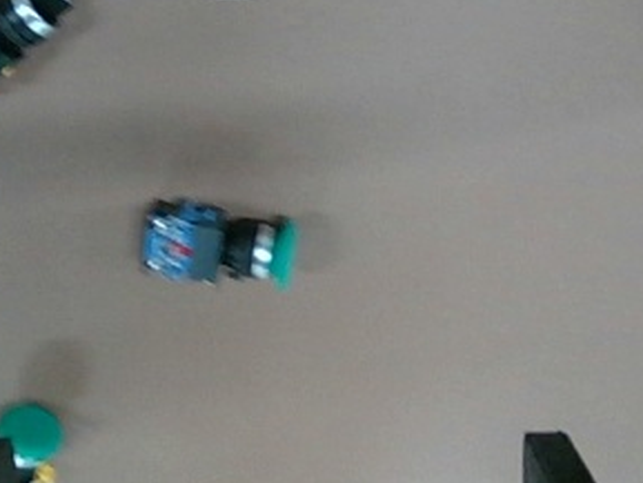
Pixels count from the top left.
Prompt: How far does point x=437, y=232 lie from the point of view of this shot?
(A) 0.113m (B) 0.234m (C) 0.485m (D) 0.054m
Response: C

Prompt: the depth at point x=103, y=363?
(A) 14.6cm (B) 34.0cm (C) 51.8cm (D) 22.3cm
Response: C

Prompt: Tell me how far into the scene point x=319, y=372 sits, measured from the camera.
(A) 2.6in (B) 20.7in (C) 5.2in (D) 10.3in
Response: B

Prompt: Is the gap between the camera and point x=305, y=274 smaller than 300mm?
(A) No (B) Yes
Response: A

